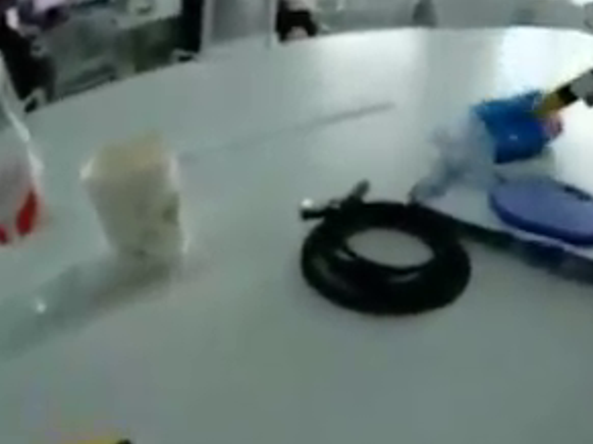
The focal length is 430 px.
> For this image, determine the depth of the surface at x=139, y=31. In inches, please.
The surface at x=139, y=31 lies at roughly 100.9 in from the camera.
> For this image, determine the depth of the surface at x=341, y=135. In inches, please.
The surface at x=341, y=135 lies at roughly 18.8 in from the camera.
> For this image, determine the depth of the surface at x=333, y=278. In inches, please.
The surface at x=333, y=278 lies at roughly 10.2 in from the camera.
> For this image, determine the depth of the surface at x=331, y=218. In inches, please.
The surface at x=331, y=218 lies at roughly 12.3 in from the camera.
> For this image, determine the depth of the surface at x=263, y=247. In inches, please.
The surface at x=263, y=247 lies at roughly 12.2 in from the camera.
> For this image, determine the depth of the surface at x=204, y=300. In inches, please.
The surface at x=204, y=300 lies at roughly 10.6 in from the camera.
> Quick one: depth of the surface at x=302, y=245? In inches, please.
As far as I can tell, the surface at x=302, y=245 is 11.3 in from the camera.
